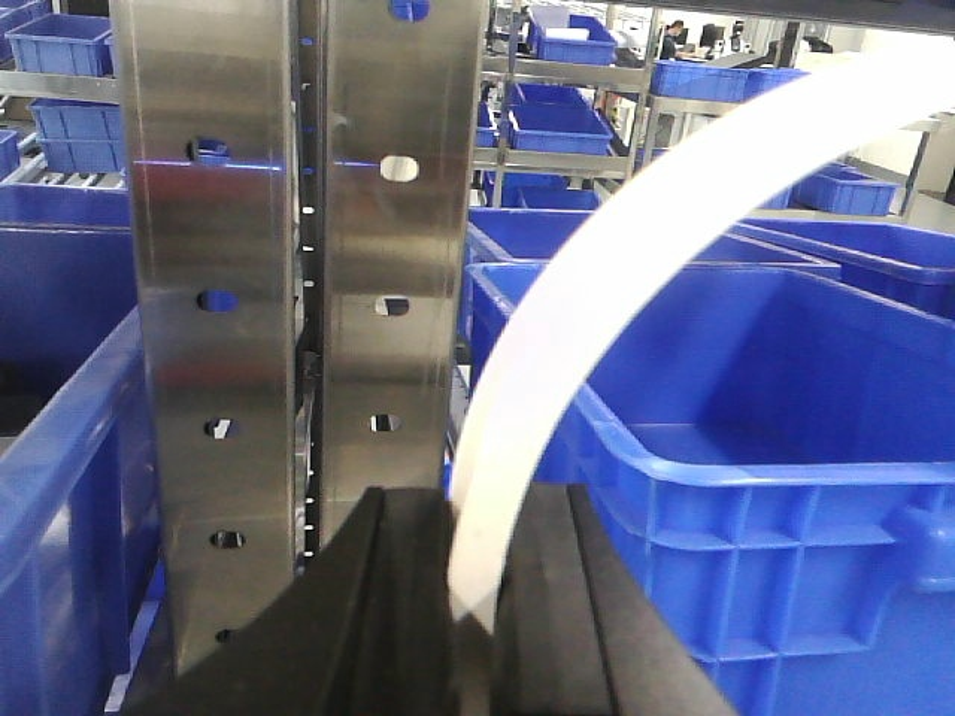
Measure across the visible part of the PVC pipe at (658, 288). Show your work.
True size: about 7.3 cm
Endpoints: (456, 516), (867, 55)
Apparent size = sqrt((867 - 456)^2 + (516 - 55)^2) = 618 px
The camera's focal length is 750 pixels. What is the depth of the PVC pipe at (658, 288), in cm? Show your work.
Distance from the camera = focal length * true size / apparent size = 750 * 7.3 / 618 = 8.9 cm
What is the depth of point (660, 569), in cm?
27.9
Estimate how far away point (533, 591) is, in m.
0.083
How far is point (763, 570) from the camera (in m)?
0.281
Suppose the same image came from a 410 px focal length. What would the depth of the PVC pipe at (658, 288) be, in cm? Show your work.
Distance from the camera = focal length * true size / apparent size = 410 * 7.3 / 618 = 4.8 cm
